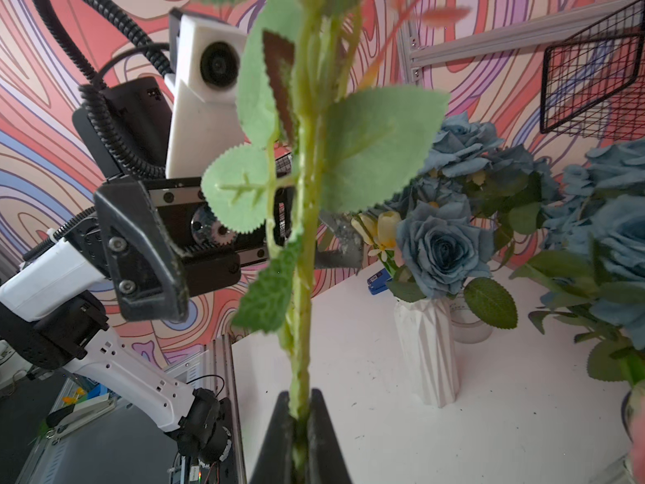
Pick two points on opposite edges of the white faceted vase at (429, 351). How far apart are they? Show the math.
Actual size ≈ 7.7 cm
Edge pixels: (404, 356), (454, 348)
Apparent size = √((454 - 404)² + (356 - 348)²) = 51 px
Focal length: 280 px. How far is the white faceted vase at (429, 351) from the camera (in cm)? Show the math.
Depth = focal length × actual size / apparent size = 280 × 7.7 / 51 = 42.3 cm
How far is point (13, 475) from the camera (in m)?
0.679
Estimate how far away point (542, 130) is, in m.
0.333
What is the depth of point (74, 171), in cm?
56.3
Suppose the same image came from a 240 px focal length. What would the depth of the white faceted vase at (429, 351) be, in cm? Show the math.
Depth = focal length × actual size / apparent size = 240 × 7.7 / 51 = 36.2 cm
